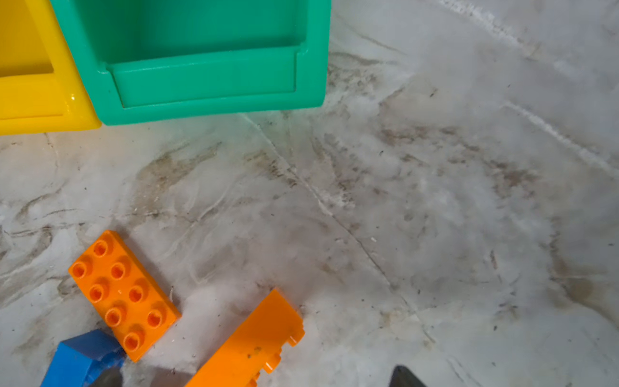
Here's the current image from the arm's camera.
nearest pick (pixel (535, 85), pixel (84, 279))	pixel (84, 279)
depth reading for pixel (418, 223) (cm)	19.1
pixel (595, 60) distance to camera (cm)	21.7
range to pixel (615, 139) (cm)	20.8
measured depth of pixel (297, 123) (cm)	19.7
